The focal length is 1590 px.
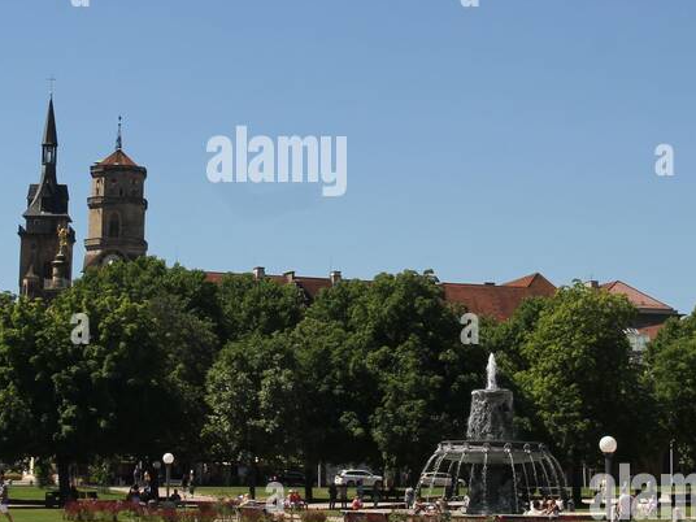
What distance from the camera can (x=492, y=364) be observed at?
70110 mm

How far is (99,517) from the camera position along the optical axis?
191 feet

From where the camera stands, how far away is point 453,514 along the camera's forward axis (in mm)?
56017

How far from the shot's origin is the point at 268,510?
2207 inches

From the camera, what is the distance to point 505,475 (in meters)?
68.4
